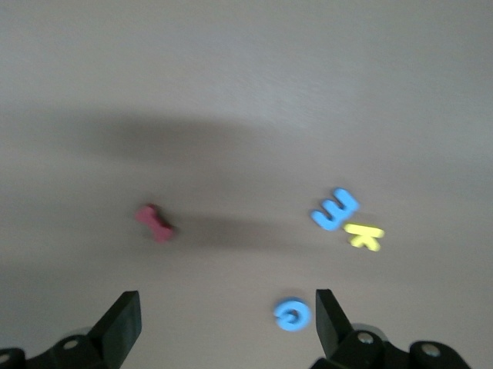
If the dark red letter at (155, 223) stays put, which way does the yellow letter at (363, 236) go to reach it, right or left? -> left
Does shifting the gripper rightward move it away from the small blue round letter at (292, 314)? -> no
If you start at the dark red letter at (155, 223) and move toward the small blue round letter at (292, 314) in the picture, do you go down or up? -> down
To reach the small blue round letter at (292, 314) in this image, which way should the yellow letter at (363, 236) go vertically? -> down
